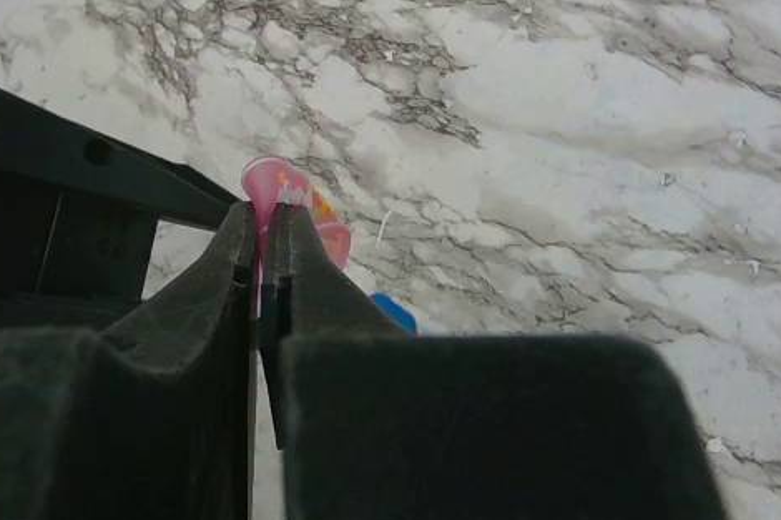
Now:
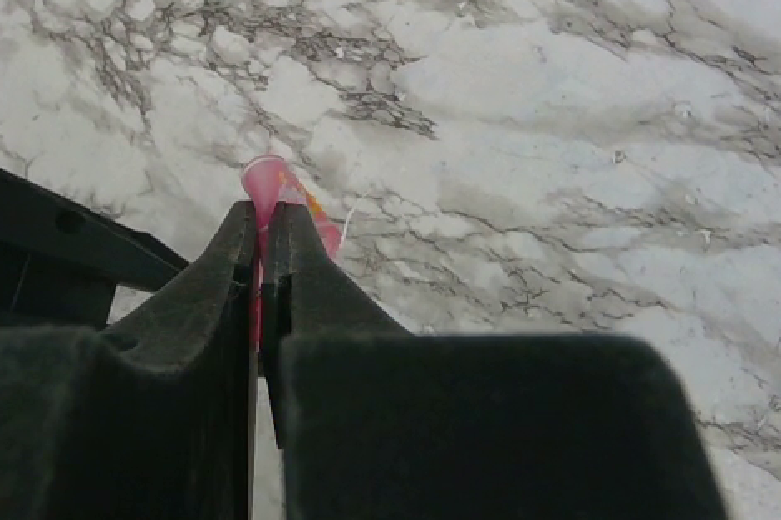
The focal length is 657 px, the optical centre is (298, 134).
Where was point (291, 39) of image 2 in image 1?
[341, 39]
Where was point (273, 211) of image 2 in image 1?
on the gripper
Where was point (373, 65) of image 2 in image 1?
[421, 70]
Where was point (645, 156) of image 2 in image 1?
[695, 181]
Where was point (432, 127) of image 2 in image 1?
[477, 135]
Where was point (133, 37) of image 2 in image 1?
[184, 26]
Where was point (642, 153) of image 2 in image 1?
[692, 178]
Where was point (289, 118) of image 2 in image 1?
[334, 116]
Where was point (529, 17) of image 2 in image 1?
[583, 34]
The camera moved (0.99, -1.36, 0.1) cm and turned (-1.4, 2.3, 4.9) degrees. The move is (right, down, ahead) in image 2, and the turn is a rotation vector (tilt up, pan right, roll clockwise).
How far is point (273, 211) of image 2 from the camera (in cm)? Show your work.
Same point in image 1: it moves with the camera, so can't triangulate
Depth by eye ≈ 13.6 cm
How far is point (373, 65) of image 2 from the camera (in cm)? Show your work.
Same point in image 1: (421, 70)
Lens distortion: small
Without the rotation = (421, 70) rotated by (1.4, -2.3, -4.9) degrees = (388, 45)
Parallax in y = 45 - 65 = -20 px
Pixels from centre = 45 - 134 = -89 px
Depth = (focal length × move down - pixels from centre × move ahead) / parallax = (657 × (-1.36) - (-89) × 0.1) / (-20) = (-893.52 - (-8.9)) / (-20) = -884.62 / (-20) = 44.2 cm
